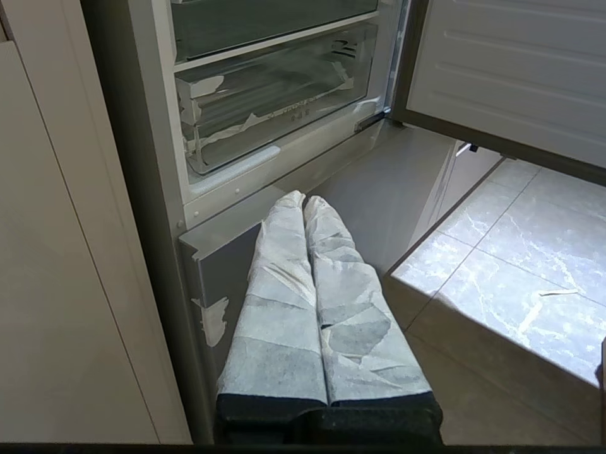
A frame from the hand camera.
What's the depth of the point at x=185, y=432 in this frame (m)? Maybe 0.889 m.
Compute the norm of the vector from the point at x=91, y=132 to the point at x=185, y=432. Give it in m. 0.741 m
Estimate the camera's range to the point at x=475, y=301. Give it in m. It's 1.624 m away.
